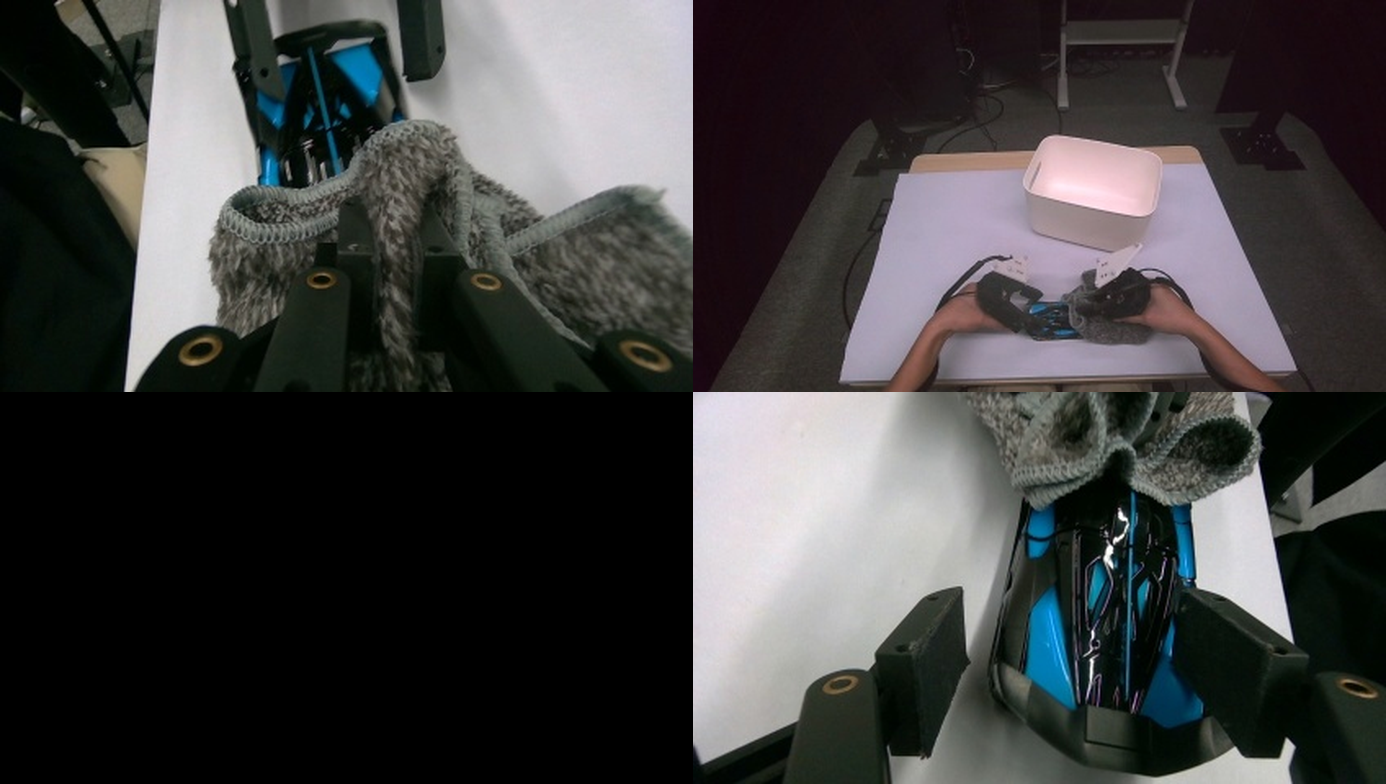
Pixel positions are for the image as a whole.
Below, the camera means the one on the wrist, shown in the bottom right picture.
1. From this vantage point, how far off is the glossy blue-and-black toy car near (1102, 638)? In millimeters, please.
87 millimeters
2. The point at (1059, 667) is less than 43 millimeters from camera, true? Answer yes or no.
no
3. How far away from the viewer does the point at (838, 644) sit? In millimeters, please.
111 millimeters
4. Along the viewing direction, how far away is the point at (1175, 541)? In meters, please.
0.100 meters
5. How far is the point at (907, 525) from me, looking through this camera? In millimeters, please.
135 millimeters
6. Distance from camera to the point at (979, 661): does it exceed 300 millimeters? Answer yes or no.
no
